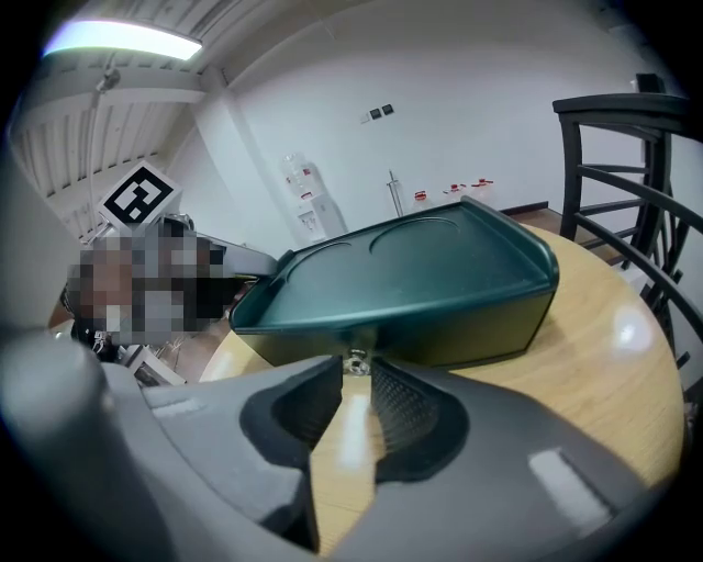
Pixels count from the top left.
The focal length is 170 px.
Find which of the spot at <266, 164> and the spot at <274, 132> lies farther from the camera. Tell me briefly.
Looks like the spot at <266, 164>.
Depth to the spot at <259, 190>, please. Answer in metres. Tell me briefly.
Its depth is about 1.47m.
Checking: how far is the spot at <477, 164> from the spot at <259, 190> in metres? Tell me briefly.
I'd say 2.20m.
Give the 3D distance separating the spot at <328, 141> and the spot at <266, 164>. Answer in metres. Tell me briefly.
~0.73m
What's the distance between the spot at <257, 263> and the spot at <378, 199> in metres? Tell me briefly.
Best guess: 1.65m.
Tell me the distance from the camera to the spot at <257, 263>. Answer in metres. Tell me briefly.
The depth is 0.17m.
